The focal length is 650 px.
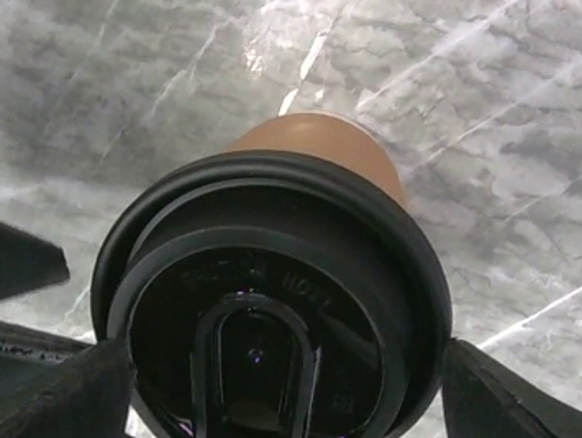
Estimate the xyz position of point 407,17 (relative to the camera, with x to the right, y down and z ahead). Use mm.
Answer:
(37, -64, 210)

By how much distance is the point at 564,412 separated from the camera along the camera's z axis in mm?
95

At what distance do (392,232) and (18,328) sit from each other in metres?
0.09

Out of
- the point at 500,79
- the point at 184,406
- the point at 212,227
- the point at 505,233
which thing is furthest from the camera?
the point at 505,233

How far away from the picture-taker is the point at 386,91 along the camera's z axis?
0.22 metres

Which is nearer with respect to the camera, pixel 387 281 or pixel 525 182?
pixel 387 281

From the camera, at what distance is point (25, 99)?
0.24 metres

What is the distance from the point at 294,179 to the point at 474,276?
0.13m

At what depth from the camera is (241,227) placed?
0.432 feet

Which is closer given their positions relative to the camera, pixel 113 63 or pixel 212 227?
pixel 212 227

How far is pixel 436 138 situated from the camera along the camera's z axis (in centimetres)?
22.5

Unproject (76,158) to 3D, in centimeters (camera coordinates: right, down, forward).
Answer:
(-8.2, -2.3, 25.1)

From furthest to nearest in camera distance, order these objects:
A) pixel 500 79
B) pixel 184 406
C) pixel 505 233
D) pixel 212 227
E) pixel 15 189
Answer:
pixel 15 189
pixel 505 233
pixel 500 79
pixel 184 406
pixel 212 227

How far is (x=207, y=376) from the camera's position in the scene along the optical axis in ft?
0.49

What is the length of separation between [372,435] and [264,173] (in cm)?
6.5

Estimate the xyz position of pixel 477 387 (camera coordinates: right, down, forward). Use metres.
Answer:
(0.034, 0.031, 0.115)

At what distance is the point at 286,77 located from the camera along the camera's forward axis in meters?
0.23

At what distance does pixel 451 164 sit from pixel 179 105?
99 mm

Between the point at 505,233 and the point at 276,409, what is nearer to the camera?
the point at 276,409

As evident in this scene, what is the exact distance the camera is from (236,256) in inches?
5.44

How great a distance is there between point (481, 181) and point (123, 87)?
131 millimetres

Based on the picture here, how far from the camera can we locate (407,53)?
0.21m

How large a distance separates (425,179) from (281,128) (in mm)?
58
